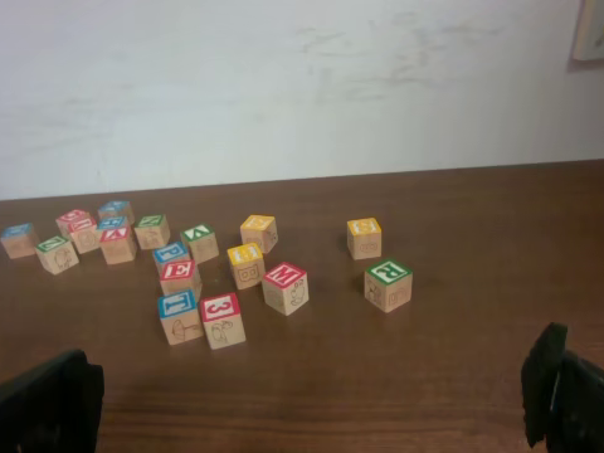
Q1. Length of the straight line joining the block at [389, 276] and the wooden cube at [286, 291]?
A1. approx 3.5 in

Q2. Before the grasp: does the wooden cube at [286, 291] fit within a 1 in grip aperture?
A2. No.

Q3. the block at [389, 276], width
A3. 1.8 in or so.

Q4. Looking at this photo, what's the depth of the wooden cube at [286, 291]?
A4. That's 13.8 in.

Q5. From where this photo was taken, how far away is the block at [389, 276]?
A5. The depth is 13.8 in.

